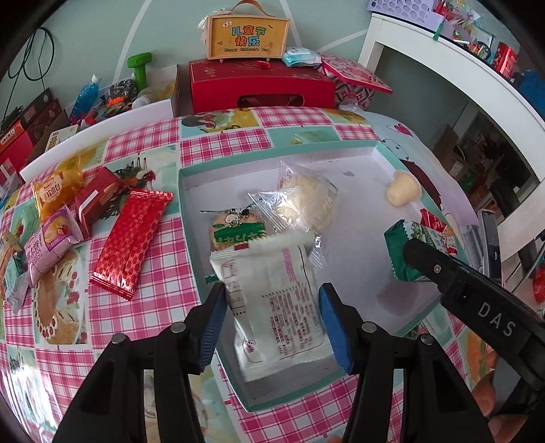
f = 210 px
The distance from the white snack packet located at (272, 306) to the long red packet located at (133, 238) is 16.2cm.
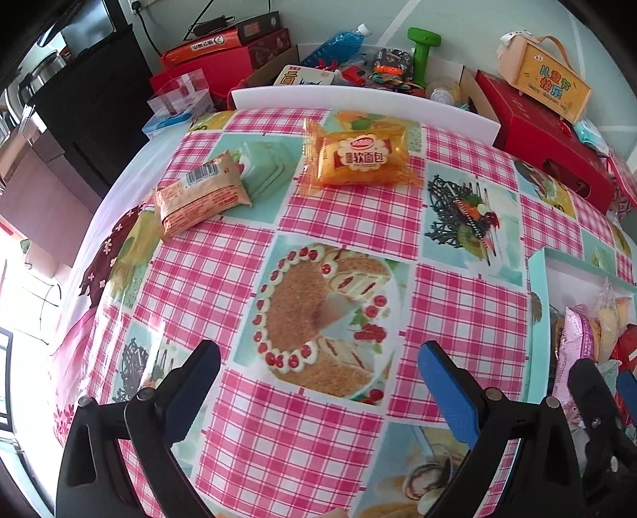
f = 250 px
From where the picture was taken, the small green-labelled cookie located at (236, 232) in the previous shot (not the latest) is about 17.8cm away.
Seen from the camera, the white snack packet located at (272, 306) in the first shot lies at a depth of 9.8cm.
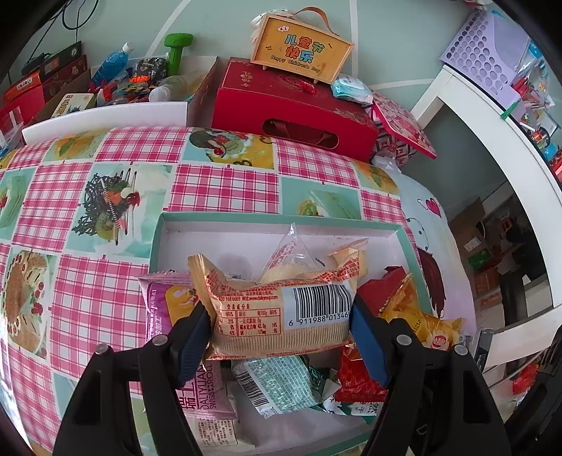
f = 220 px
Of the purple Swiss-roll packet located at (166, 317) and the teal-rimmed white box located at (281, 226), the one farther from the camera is the teal-rimmed white box.
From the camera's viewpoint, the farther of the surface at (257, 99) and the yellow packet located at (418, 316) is the surface at (257, 99).
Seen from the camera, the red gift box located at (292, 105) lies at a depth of 32.6cm.
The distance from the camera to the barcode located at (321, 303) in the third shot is 9.9cm.
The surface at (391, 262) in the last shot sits 26.2cm from the camera.
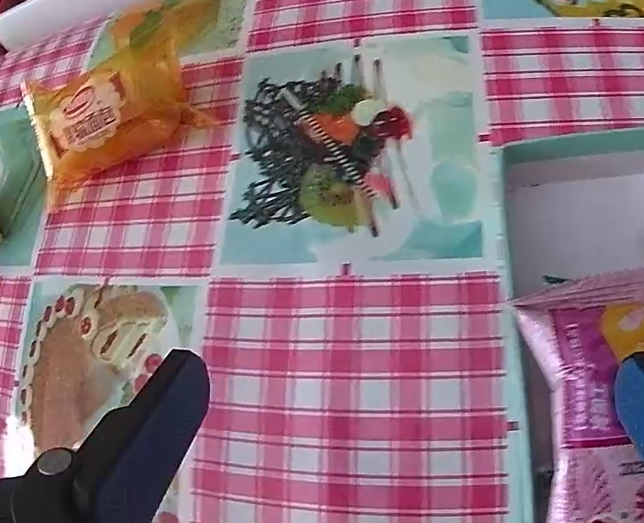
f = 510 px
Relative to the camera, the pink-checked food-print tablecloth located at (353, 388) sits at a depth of 19.1cm.
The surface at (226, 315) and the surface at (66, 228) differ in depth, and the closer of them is the surface at (226, 315).
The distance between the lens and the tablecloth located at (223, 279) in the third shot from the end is 20.2cm.
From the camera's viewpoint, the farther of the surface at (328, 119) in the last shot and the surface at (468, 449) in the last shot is the surface at (328, 119) in the last shot.
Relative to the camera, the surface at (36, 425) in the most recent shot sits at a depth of 22.6cm.
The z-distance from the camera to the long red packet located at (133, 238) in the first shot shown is 17.7cm.
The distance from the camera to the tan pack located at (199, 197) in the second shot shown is 19.9cm.
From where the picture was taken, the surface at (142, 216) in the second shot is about 24.1cm away.
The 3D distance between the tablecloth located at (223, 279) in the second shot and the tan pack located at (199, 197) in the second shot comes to 8.0cm.
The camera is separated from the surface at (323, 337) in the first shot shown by 10.2cm.
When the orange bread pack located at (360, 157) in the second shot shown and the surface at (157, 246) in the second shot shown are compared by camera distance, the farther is the surface at (157, 246) in the second shot shown.
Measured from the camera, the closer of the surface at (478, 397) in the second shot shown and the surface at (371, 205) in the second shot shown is the surface at (478, 397) in the second shot shown.
